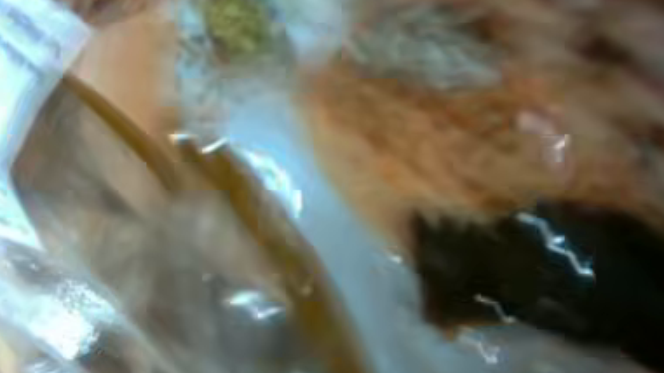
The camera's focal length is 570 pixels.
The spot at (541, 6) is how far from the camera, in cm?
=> Roughly 6.6 centimetres from the viewpoint.
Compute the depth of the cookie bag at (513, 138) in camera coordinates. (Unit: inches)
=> Around 2.8 inches.
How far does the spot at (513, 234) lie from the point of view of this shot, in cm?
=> 7.6 centimetres.
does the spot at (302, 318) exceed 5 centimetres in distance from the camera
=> Yep
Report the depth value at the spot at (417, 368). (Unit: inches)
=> Estimated at 3.5 inches.
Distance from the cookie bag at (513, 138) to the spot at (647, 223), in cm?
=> Roughly 1.9 centimetres.
